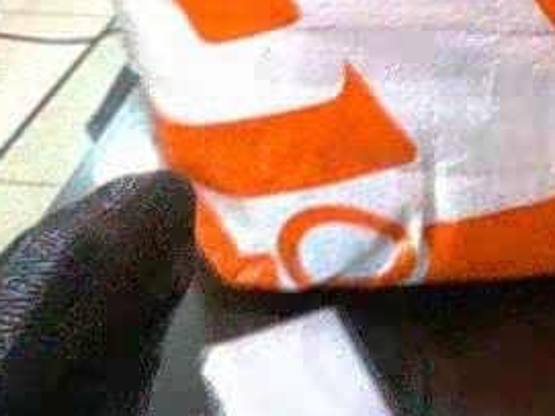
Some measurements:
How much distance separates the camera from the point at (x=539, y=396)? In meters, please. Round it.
0.31 m
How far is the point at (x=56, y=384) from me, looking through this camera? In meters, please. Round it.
0.07 m
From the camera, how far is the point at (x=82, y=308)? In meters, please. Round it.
0.08 m
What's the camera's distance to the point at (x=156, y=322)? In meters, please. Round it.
0.09 m
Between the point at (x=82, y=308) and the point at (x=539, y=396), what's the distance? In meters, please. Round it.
0.26 m
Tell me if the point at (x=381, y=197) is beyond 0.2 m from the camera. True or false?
true
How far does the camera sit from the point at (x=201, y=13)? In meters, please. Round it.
0.28 m
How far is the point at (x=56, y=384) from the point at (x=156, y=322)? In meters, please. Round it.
0.02 m
